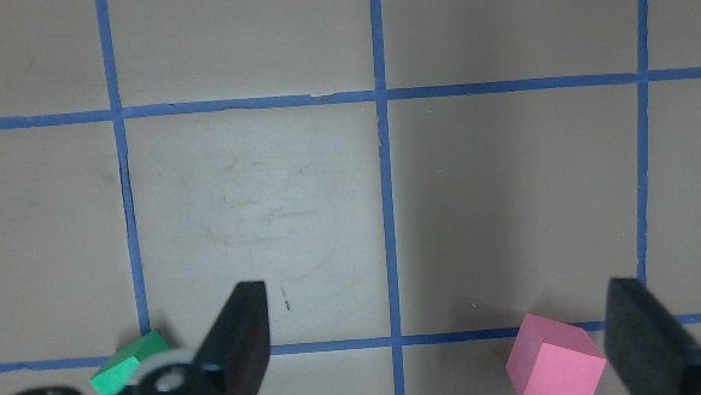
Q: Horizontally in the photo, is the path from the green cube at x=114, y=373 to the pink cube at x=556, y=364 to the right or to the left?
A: right
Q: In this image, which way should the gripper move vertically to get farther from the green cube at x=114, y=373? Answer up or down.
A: up
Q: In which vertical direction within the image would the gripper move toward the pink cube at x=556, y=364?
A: down
